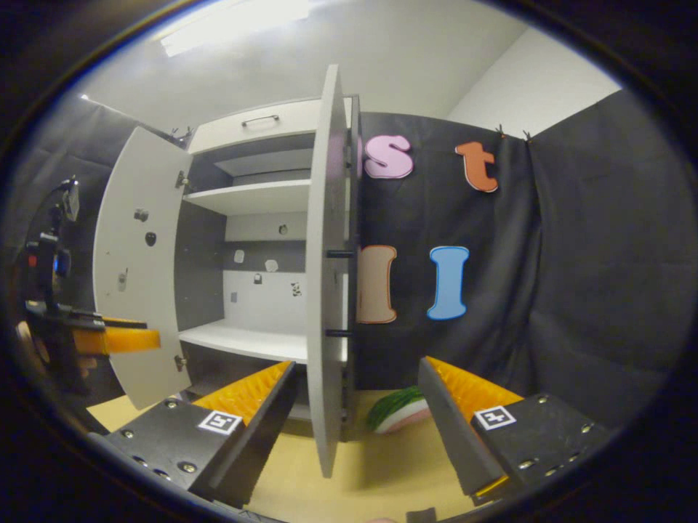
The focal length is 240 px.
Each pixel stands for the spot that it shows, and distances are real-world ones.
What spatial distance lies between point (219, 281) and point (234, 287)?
0.064 m

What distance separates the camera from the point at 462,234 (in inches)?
31.62

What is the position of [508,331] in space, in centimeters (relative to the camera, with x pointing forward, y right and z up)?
(78.6, 68.3, -33.8)

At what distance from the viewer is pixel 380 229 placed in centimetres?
82.3

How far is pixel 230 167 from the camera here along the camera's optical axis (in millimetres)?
689

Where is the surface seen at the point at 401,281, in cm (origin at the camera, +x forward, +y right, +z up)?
(82.2, 19.1, -8.2)

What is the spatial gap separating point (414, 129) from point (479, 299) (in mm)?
841

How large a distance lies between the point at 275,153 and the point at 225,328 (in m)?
0.663

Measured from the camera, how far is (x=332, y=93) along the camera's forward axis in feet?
0.778

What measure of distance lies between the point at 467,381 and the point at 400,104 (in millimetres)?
2370

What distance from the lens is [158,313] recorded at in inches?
17.78

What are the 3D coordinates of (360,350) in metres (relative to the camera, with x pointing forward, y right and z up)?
(0.837, 0.045, -0.390)

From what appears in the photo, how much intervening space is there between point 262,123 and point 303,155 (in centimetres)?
17.8

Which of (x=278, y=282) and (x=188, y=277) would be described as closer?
(x=188, y=277)

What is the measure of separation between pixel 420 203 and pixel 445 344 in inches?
24.82

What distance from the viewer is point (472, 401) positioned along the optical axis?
3.21 inches

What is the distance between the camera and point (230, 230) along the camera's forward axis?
30.66 inches

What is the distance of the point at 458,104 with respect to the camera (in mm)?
1501

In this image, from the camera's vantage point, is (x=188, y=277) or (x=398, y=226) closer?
(x=188, y=277)

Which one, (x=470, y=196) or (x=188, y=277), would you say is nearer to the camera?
(x=188, y=277)

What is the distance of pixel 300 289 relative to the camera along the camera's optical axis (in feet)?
2.482
